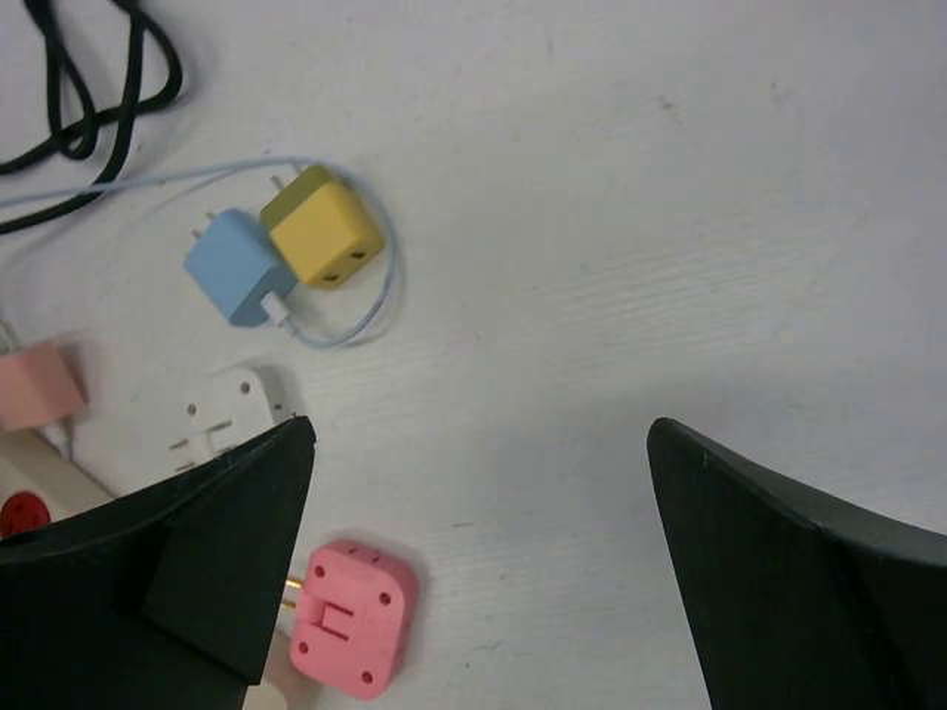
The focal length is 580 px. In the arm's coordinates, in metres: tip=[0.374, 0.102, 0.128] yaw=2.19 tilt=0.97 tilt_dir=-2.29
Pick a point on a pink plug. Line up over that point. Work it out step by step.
Pink plug: pixel (357, 602)
Going straight down, the gripper lands at: (566, 419)
Offset right in the image: about -0.095 m
Offset up in the image: about -0.086 m
Image right, in the arm's axes = (cos(yaw), sin(yaw)) = (cos(2.19), sin(2.19)) = (-0.580, 0.814)
Image up, in the arm's axes = (-sin(yaw), cos(yaw)) = (-0.814, -0.580)
Move = offset right * image right + offset up * image up = -0.095 * (-0.580, 0.814) + (-0.086) * (-0.814, -0.580) = (0.125, -0.027) m
Target = tip + move = (0.374, 0.102) + (0.125, -0.027) = (0.499, 0.075) m
Distance to move = sqrt(0.125^2 + (-0.027)^2) = 0.128 m
Lined up before the move (within 0.02 m)? 0.128 >= 0.02, so no
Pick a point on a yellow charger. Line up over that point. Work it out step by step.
Yellow charger: pixel (320, 225)
Going straight down, the gripper lands at: (566, 419)
Offset right in the image: about -0.104 m
Offset up in the image: about 0.088 m
Image right, in the arm's axes = (cos(yaw), sin(yaw)) = (cos(2.19), sin(2.19)) = (-0.580, 0.814)
Image up, in the arm's axes = (-sin(yaw), cos(yaw)) = (-0.814, -0.580)
Move = offset right * image right + offset up * image up = -0.104 * (-0.580, 0.814) + 0.088 * (-0.814, -0.580) = (-0.011, -0.136) m
Target = tip + move = (0.374, 0.102) + (-0.011, -0.136) = (0.363, -0.034) m
Distance to move = sqrt((-0.011)^2 + (-0.136)^2) = 0.136 m
Lined up before the move (within 0.02 m)? 0.136 >= 0.02, so no
